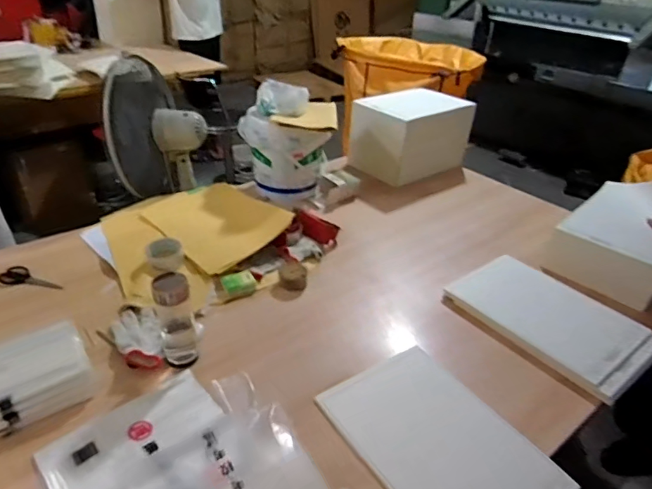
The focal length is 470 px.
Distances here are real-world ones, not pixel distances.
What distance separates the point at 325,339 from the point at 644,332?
0.687 metres

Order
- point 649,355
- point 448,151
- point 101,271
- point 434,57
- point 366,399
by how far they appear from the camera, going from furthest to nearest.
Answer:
1. point 434,57
2. point 448,151
3. point 101,271
4. point 649,355
5. point 366,399

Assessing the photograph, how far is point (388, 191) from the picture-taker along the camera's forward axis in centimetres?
178.7

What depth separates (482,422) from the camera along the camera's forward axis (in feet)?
2.675

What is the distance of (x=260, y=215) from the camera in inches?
49.49

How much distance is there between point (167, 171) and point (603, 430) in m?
1.630

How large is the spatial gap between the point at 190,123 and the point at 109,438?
100.6cm

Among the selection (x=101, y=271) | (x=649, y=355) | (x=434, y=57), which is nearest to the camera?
(x=649, y=355)

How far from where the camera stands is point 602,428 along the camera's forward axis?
1471 mm

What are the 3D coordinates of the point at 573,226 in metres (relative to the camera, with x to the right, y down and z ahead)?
(0.632, -0.045, 1.218)

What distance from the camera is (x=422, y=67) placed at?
8.357 ft

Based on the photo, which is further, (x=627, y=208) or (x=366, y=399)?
(x=627, y=208)

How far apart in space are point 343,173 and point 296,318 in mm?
633

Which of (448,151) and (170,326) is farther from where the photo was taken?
(448,151)

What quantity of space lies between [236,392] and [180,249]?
1.546 ft

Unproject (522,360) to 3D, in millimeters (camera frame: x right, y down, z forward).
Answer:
(410, 244, 980)

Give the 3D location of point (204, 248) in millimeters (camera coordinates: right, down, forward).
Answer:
(-313, 11, 1212)

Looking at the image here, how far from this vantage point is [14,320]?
3.389ft

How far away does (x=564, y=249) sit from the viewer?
4.194ft

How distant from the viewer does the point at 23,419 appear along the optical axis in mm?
785

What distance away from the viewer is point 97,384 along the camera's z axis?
874 millimetres

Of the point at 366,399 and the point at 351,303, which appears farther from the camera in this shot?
the point at 351,303

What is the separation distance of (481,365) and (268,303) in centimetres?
50.8
